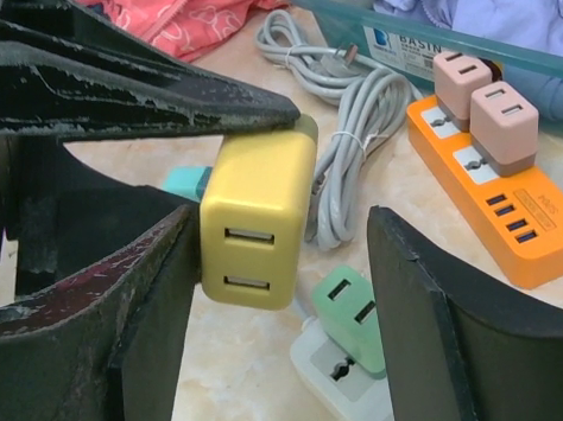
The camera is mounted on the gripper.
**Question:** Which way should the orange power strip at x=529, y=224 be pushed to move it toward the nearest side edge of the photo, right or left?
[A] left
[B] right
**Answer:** [B] right

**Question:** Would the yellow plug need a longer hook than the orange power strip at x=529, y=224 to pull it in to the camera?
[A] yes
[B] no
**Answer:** [B] no

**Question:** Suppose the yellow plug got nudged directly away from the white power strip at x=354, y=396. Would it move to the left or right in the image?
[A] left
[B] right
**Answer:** [A] left

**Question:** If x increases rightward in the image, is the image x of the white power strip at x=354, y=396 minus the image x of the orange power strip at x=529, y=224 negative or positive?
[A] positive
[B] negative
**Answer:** [B] negative

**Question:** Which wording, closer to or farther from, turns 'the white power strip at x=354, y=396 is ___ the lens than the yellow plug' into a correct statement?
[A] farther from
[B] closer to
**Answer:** [A] farther from

